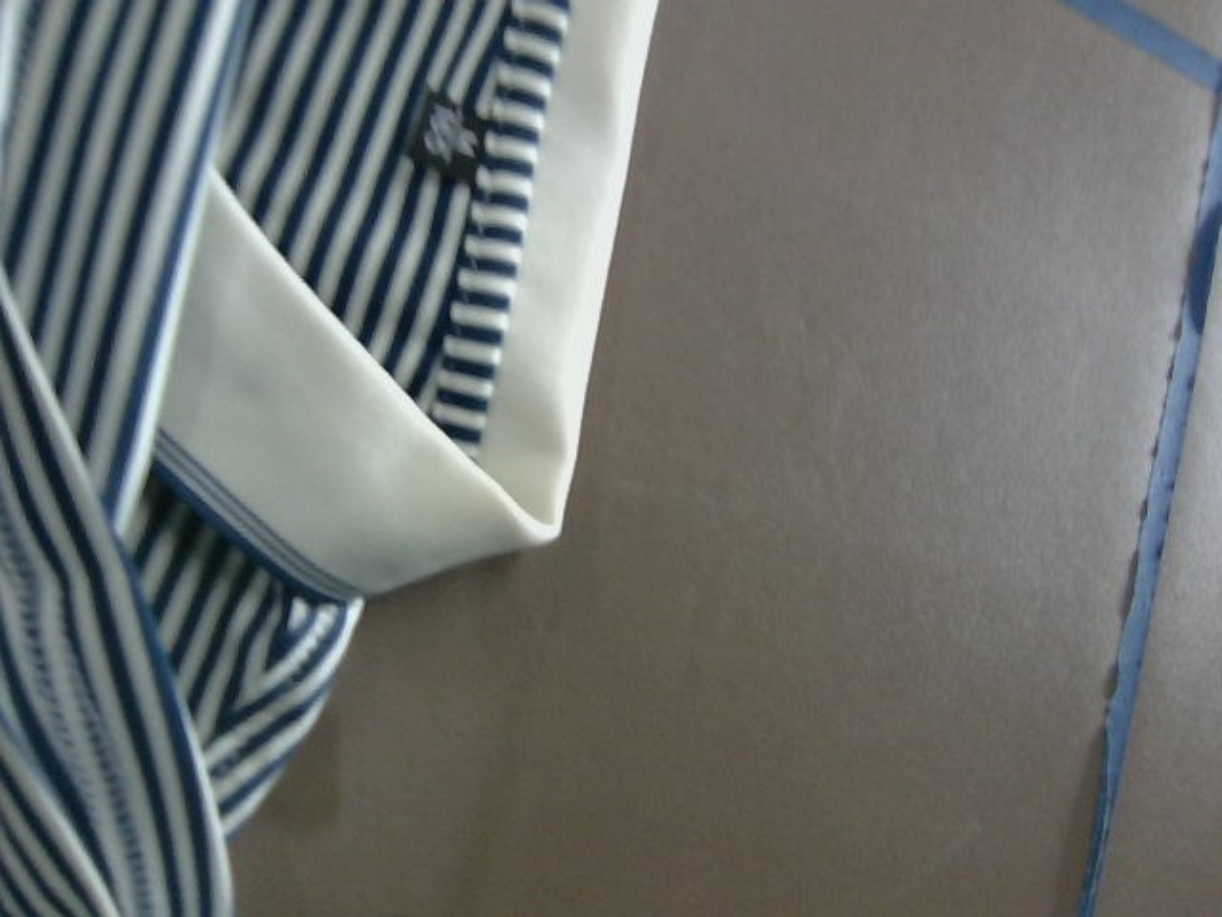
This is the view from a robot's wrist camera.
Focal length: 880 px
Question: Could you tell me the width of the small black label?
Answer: 1.3 cm.

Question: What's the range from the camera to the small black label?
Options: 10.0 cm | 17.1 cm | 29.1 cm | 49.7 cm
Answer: 17.1 cm

